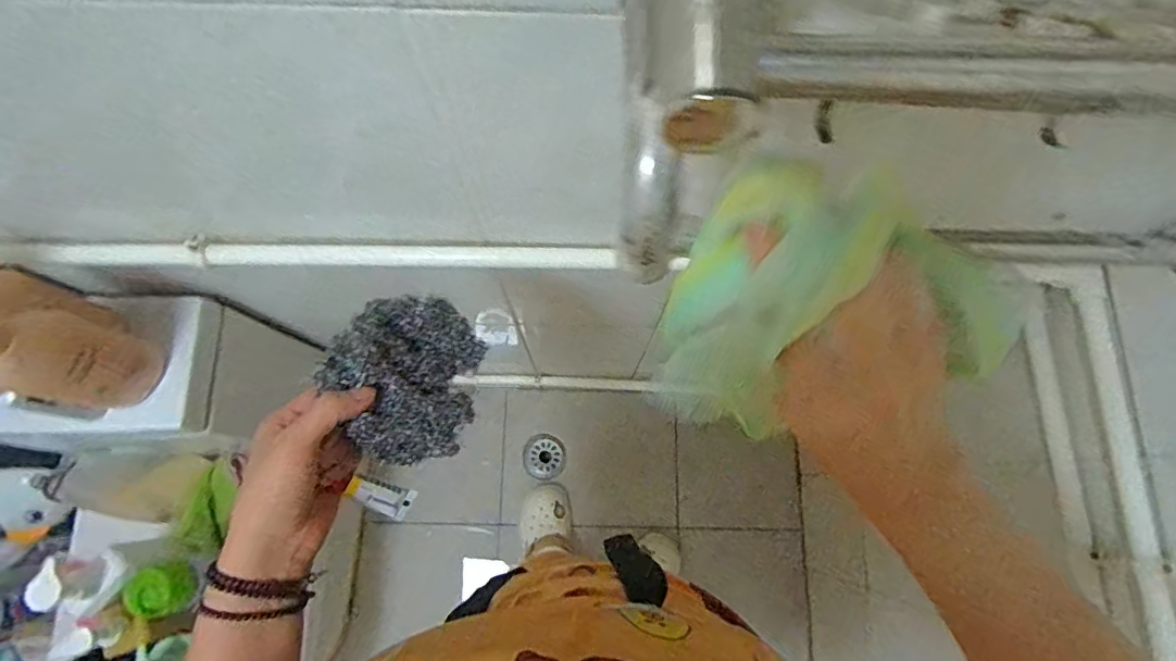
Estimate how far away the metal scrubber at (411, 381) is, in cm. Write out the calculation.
Endpoints: (315, 370), (476, 369)
Actual size ≈ 11.4 cm
Size in the image = √((476 - 315)² + (370 - 369)²) = 161 px
Focal length ≈ 610 px
Distance = focal length · actual size / size in the image = 610 · 11.4 / 161 = 43.2 cm
